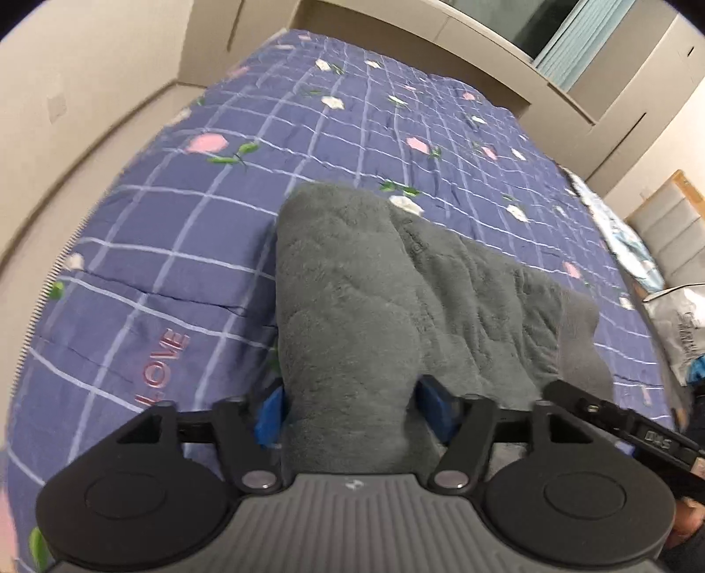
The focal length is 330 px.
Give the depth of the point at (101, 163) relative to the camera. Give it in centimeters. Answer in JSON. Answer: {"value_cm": 86.8}
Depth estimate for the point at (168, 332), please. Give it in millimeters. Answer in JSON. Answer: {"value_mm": 188}
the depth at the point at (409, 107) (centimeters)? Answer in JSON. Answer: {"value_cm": 62.3}
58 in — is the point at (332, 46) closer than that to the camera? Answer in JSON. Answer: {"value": true}
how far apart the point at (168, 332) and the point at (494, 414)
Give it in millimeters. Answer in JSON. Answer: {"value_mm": 192}
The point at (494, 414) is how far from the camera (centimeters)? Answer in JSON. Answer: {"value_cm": 8.7}
